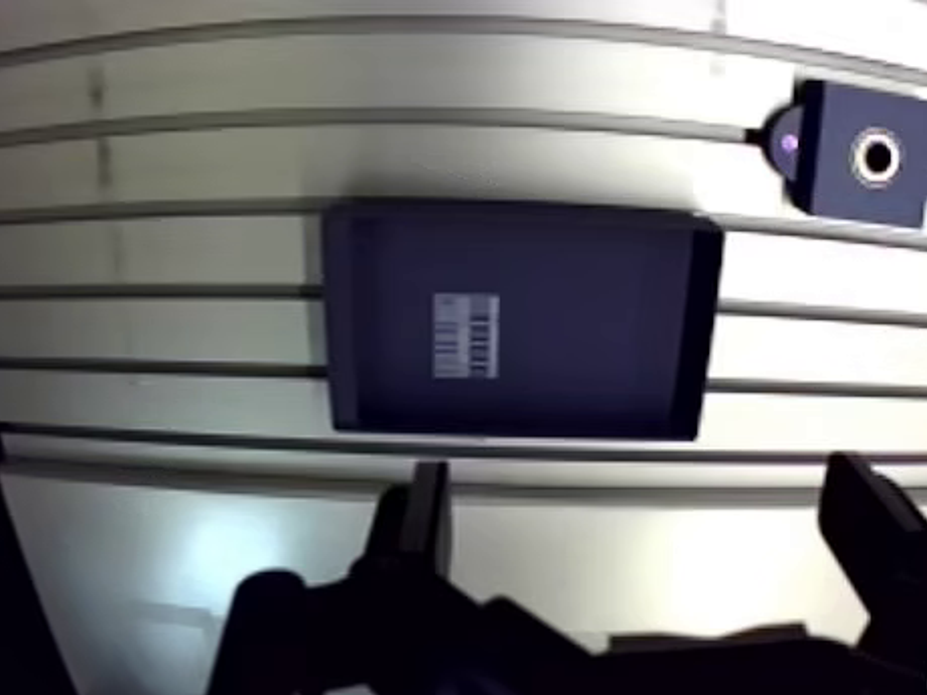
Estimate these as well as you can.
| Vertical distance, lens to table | 42 cm |
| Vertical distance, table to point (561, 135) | 0 cm |
